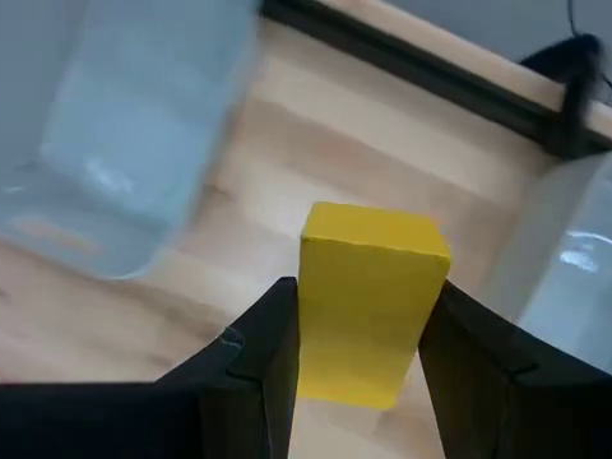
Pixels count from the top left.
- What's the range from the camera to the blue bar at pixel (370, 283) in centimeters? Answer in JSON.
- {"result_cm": null}
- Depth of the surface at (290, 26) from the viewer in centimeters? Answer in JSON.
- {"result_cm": 29.5}
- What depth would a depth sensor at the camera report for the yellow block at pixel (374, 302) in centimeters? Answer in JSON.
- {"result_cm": 9.0}
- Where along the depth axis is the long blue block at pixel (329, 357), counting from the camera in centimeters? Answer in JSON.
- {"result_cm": null}
